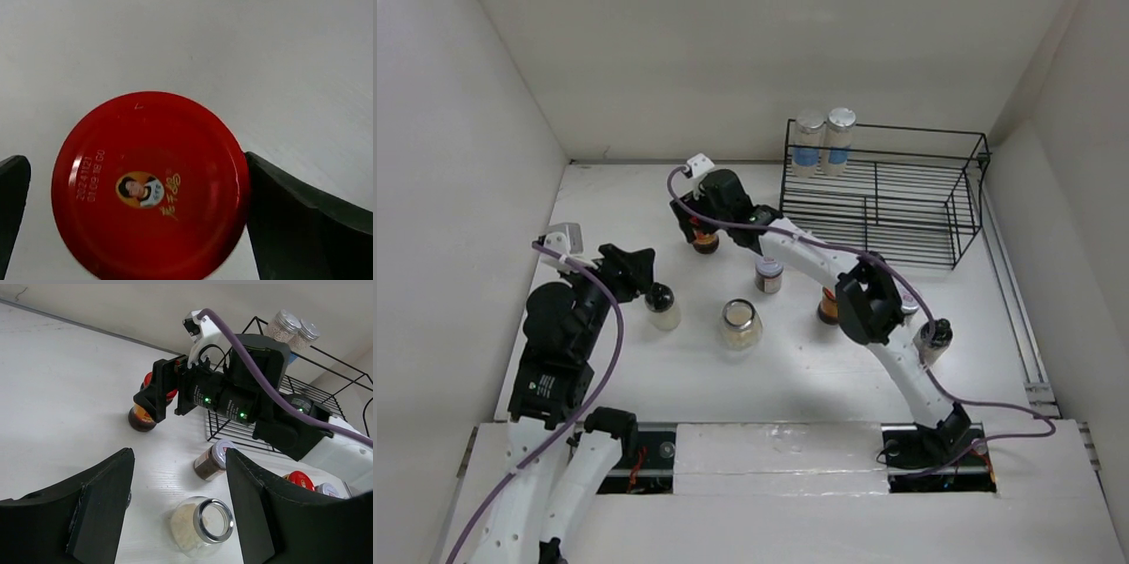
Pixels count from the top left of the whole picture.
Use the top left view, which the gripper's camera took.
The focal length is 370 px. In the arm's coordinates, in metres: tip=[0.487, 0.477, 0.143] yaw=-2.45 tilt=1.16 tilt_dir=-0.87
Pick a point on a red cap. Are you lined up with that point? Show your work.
Red cap: at (151, 191)
Going straight down, the gripper lands at: (132, 161)
Gap right in the picture ≈ 0.008 m
Gap up in the picture ≈ -0.013 m
Picture right, in the arm's axes = (cos(yaw), sin(yaw)) = (cos(-2.45), sin(-2.45)) = (-0.770, -0.638)
Picture up, in the arm's axes = (-sin(yaw), cos(yaw)) = (0.638, -0.770)
Move = gap right × picture right + gap up × picture up = 0.008 × (-0.770, -0.638) + (-0.013) × (0.638, -0.770) = (-0.014, 0.005) m
New position = tip + move = (0.487, 0.477) + (-0.014, 0.005) = (0.473, 0.482) m
Length of the move = √((-0.014)² + 0.005²) = 0.015 m
Lined up (within 0.02 m)? 0.015 < 0.02, so yes
